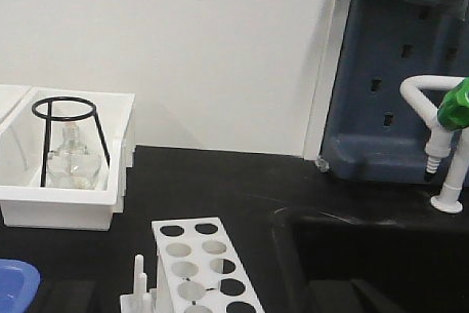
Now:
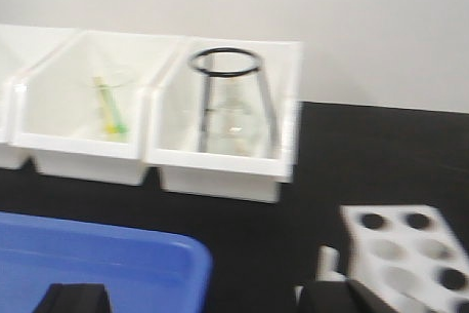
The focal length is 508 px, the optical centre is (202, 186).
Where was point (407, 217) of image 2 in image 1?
[200, 226]
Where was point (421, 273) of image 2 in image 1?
[202, 264]
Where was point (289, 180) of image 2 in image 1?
[120, 209]
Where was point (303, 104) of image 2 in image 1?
[141, 147]
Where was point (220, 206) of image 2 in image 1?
[58, 235]
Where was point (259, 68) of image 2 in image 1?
[93, 113]
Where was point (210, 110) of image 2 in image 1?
[52, 151]
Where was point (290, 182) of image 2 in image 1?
[121, 211]
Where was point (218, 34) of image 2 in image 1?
[61, 86]
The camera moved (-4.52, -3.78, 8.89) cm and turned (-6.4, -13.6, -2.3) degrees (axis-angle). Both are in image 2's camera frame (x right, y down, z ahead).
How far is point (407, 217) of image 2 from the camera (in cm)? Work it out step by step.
Match in image 1: (200, 226)
Lens distortion: small
With the camera's turn undone = (200, 226) rotated by (6.4, 13.6, 2.3) degrees = (322, 172)
Parallax in x = 322 - 407 = -85 px
Pixels from centre = 322 - 202 = 120 px
Depth = (focal length * move right - pixels from centre * move ahead) / parallax = (508 * (-4.52) - 120 * 8.89) / (-85) = (-2296.16 - 1066.8) / (-85) = -3362.96 / (-85) = 39.6 cm
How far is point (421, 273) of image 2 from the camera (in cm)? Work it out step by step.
Match in image 1: (202, 264)
Lens distortion: small
With the camera's turn undone = (202, 264) rotated by (6.4, 13.6, 2.3) degrees = (322, 210)
Parallax in x = 322 - 421 = -99 px
Pixels from centre = 322 - 202 = 120 px
Depth = (focal length * move right - pixels from centre * move ahead) / parallax = (508 * (-4.52) - 120 * 8.89) / (-99) = (-2296.16 - 1066.8) / (-99) = -3362.96 / (-99) = 34.0 cm
